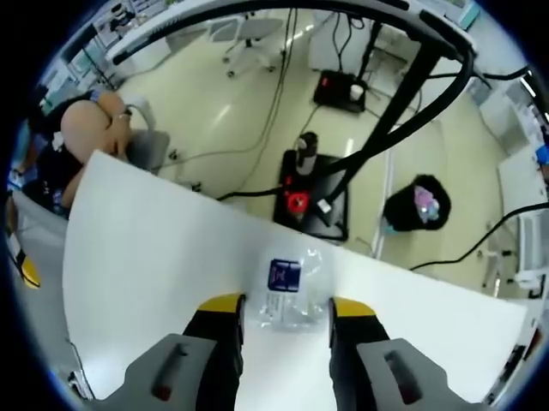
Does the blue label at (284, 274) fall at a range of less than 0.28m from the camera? Yes.
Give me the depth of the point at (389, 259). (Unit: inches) 34.6in.
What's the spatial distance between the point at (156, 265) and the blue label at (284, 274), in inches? 4.2in.
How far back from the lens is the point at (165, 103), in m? 1.083m.
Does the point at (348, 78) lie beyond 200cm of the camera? No.
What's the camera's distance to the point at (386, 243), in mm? 895mm.
